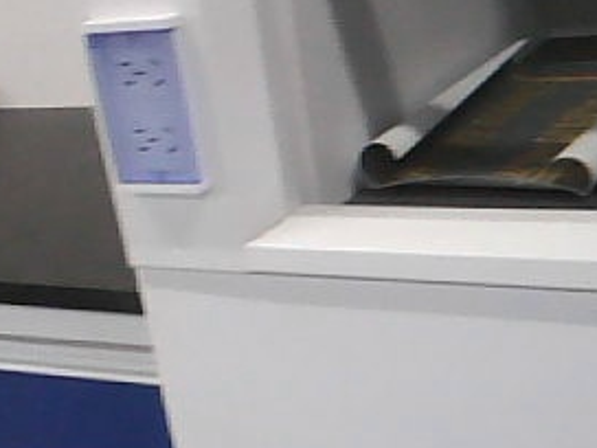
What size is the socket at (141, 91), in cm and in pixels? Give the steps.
Actual size ≈ 10.9 cm
Endpoints: (128, 24), (160, 190)
Size in pixels = √((160 − 128)² + (190 − 24)²) = 169 px
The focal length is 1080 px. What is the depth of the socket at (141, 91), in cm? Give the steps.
Distance = focal length × actual size ÷ size in pixels = 1080 × 10.9 ÷ 169 = 69.7 cm
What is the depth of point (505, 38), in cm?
118.0
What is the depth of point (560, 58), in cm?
116.8
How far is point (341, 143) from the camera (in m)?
0.804
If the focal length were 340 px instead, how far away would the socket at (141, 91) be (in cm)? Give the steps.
Distance = focal length × actual size ÷ size in pixels = 340 × 10.9 ÷ 169 = 21.9 cm
